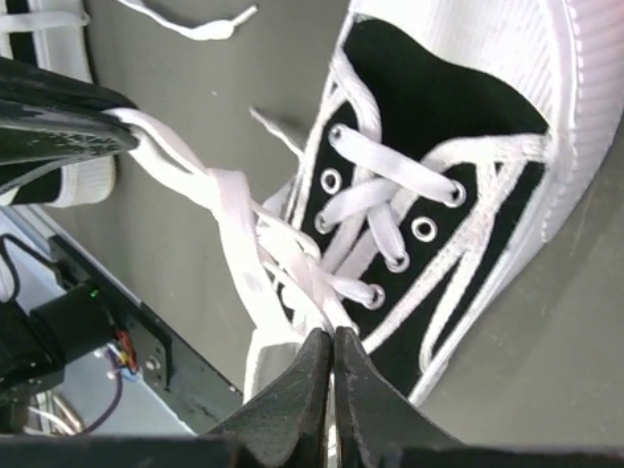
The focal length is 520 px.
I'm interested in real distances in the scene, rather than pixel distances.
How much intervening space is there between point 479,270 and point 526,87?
61 millimetres

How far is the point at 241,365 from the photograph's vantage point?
407 millimetres

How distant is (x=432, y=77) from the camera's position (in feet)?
0.54

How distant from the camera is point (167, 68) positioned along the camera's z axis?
1.046ft

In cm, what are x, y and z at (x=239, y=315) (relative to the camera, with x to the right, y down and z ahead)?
(-5.2, 5.9, 37.7)

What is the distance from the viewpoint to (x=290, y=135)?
271 millimetres

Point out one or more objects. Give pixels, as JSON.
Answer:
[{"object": "white lace", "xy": [208, 198]}]

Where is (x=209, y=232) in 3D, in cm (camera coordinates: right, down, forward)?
(-6.9, -0.1, 35.9)

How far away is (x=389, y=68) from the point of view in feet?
0.56

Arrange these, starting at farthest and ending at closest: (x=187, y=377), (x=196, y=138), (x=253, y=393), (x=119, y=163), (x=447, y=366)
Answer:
(x=187, y=377), (x=119, y=163), (x=196, y=138), (x=447, y=366), (x=253, y=393)

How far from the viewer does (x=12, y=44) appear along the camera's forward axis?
326 mm

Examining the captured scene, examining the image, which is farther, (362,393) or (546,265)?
(546,265)

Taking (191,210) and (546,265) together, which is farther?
(191,210)

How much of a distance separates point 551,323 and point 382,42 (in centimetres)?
13.1

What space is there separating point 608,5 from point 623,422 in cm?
16.2

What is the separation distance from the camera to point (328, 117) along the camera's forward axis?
0.18m

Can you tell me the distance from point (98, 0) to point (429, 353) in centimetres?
29.8

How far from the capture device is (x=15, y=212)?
63.0cm
